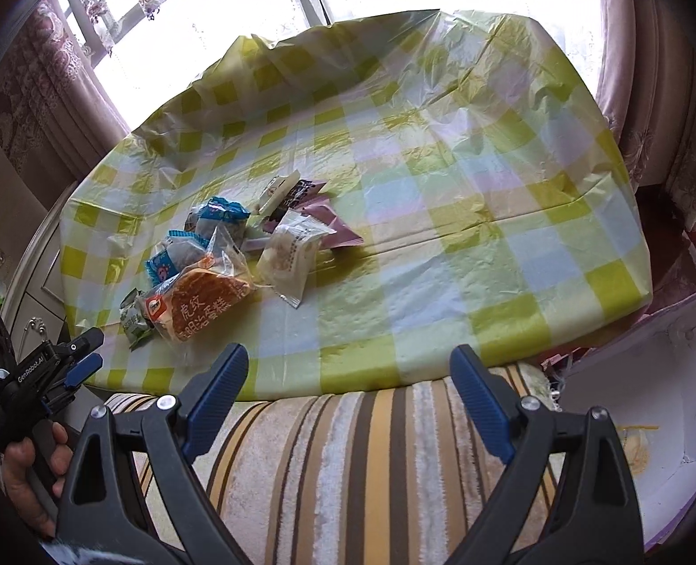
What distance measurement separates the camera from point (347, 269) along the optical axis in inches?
9.37

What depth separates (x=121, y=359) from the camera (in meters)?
0.273

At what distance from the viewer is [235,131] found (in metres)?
0.522

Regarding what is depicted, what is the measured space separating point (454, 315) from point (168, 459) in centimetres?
18.7

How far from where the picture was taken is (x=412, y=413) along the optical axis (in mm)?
133

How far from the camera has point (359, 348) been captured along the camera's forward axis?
0.645 feet

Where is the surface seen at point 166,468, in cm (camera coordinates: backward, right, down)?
(-4.3, -4.3, 4.5)

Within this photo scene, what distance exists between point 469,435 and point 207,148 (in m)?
0.680

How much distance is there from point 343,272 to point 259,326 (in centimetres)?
8.9

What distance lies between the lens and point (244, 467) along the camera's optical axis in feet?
0.387

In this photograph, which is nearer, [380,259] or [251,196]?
[380,259]

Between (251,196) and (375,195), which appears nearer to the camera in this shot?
(375,195)

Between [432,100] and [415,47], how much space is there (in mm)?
172

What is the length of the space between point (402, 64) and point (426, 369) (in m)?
0.514

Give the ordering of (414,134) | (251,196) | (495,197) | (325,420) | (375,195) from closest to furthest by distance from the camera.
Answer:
(325,420) < (495,197) < (375,195) < (414,134) < (251,196)

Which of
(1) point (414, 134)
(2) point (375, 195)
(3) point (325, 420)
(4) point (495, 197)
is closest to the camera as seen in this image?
(3) point (325, 420)

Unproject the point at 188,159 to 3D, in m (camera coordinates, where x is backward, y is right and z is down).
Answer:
(-0.510, -0.372, -0.281)

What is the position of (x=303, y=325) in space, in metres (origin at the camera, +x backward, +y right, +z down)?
(-0.221, -0.036, 0.035)

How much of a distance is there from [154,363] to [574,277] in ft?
1.400

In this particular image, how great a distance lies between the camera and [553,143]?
20.8 centimetres

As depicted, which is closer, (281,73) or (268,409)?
(268,409)

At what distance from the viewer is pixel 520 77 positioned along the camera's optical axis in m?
0.215

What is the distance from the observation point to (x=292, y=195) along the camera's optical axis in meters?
0.278
